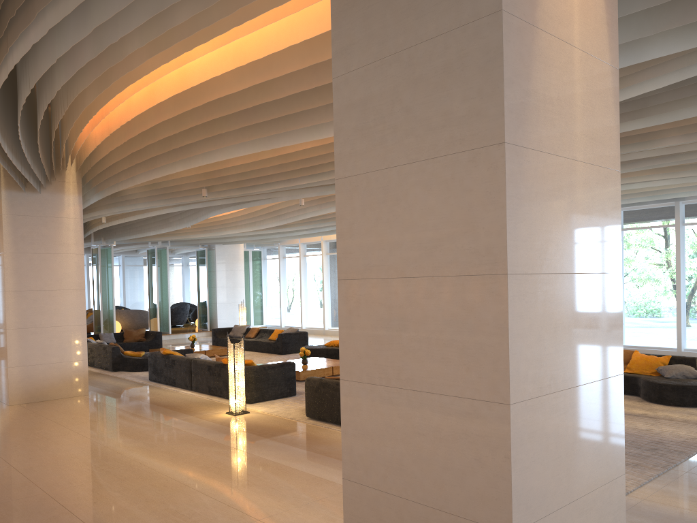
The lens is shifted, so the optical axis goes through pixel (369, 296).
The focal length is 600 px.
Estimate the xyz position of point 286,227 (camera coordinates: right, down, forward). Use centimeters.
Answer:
(-246, -206, 1800)

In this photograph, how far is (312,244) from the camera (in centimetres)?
2306

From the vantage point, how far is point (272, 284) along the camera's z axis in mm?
25066

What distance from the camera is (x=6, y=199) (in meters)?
9.86

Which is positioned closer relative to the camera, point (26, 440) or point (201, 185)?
point (26, 440)

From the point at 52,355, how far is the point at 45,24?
779cm

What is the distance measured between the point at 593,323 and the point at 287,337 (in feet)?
43.4

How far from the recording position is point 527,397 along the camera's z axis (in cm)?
299

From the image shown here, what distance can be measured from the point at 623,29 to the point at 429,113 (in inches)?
88.4

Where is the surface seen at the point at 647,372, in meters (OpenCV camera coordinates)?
(4.37, 1.19, 9.47)

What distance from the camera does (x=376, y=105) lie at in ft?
11.4

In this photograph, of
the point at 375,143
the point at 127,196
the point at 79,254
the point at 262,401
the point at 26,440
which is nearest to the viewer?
the point at 375,143

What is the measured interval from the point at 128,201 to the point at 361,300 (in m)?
10.1

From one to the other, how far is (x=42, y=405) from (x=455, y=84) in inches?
368

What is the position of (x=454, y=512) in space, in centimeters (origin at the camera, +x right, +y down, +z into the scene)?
(44, 113, 316)

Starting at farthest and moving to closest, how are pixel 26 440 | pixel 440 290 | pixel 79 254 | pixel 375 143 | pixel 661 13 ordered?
pixel 79 254 → pixel 26 440 → pixel 661 13 → pixel 375 143 → pixel 440 290

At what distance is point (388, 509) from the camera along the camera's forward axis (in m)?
3.52

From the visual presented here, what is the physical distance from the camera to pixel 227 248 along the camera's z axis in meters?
23.5

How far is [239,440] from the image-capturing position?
7293 millimetres

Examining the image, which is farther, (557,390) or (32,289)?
(32,289)

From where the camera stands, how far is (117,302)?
28.1 metres

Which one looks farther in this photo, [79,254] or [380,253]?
[79,254]

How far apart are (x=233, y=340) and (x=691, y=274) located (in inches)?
478
